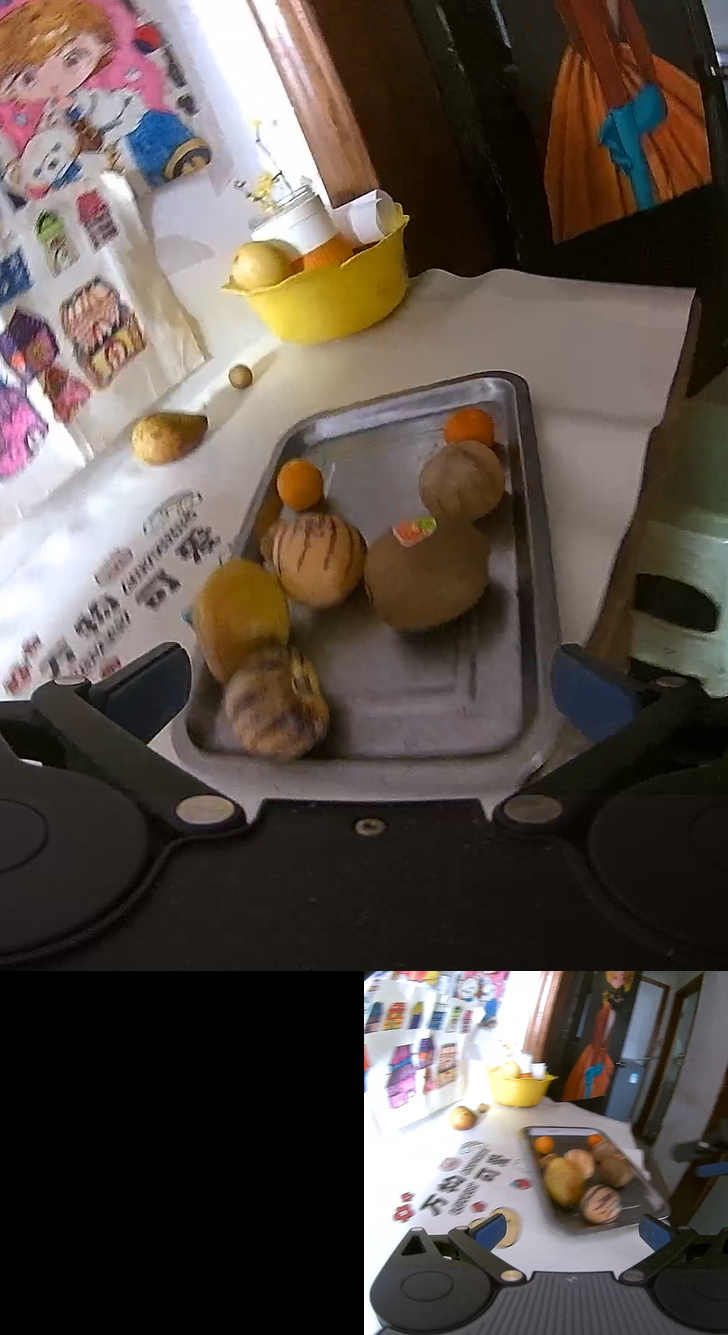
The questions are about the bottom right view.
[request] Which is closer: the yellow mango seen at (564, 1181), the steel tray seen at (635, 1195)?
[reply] Going with the yellow mango.
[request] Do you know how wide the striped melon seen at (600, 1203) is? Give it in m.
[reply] Just about 0.05 m.
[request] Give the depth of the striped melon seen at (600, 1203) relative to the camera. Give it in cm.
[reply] It's 24 cm away.
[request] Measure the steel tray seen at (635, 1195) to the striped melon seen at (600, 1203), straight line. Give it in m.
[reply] Best guess: 0.12 m.
